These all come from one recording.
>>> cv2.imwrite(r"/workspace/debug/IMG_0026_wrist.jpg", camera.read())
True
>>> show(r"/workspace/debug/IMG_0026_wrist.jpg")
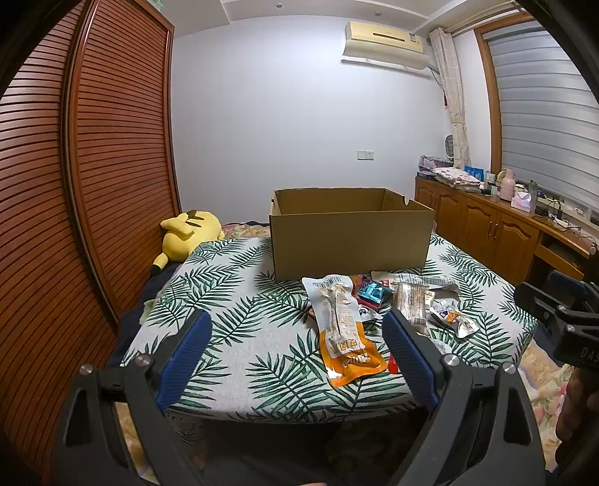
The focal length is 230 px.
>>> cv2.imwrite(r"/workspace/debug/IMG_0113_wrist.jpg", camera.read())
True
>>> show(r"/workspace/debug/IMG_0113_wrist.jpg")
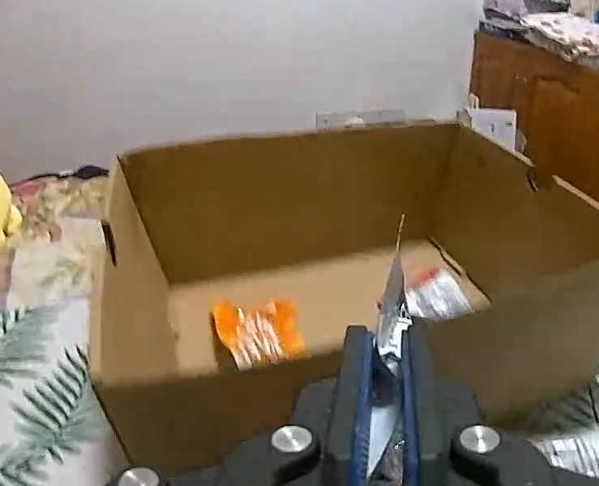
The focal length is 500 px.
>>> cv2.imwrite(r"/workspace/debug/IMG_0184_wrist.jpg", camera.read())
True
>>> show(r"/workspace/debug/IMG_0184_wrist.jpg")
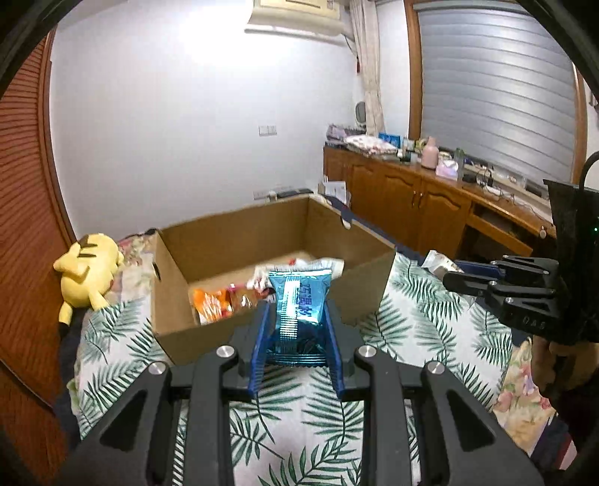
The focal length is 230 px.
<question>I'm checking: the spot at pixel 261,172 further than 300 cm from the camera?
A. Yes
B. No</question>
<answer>B. No</answer>
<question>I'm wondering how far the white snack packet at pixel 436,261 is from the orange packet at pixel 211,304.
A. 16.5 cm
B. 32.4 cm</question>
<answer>B. 32.4 cm</answer>
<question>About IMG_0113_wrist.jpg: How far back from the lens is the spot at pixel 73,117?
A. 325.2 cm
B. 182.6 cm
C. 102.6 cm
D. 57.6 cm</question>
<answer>B. 182.6 cm</answer>
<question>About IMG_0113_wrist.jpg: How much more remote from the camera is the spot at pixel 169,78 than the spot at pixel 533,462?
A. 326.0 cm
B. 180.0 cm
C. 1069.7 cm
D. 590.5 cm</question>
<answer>B. 180.0 cm</answer>
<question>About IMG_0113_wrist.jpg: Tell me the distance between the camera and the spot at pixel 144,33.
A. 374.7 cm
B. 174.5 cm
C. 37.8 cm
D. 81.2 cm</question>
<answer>B. 174.5 cm</answer>
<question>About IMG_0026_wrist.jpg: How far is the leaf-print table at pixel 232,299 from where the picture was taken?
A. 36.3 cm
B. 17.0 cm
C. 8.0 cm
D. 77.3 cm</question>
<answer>A. 36.3 cm</answer>
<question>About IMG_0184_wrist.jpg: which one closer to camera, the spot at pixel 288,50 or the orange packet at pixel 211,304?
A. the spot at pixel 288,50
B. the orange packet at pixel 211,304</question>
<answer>B. the orange packet at pixel 211,304</answer>
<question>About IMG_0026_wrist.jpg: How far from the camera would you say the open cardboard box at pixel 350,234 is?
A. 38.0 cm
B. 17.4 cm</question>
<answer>A. 38.0 cm</answer>
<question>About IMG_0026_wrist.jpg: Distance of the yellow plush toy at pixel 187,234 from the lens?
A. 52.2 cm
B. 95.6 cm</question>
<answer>B. 95.6 cm</answer>
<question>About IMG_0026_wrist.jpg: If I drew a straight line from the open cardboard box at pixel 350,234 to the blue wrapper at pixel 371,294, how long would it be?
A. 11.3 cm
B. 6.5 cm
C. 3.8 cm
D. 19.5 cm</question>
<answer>A. 11.3 cm</answer>
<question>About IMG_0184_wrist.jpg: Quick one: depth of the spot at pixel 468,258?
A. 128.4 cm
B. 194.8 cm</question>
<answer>A. 128.4 cm</answer>
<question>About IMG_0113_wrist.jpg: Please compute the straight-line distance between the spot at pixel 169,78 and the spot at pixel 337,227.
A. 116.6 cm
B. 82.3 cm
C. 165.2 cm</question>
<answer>C. 165.2 cm</answer>
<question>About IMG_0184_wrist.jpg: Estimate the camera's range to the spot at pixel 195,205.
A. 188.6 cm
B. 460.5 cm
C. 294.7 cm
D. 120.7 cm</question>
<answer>A. 188.6 cm</answer>
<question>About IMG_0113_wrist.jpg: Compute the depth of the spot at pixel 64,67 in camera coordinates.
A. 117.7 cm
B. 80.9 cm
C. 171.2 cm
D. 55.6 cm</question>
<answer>C. 171.2 cm</answer>
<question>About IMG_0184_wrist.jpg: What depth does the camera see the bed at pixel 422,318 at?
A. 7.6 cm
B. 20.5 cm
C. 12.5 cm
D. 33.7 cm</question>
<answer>D. 33.7 cm</answer>
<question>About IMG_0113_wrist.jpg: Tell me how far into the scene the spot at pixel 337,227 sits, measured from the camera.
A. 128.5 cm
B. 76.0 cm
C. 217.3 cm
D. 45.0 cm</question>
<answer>D. 45.0 cm</answer>
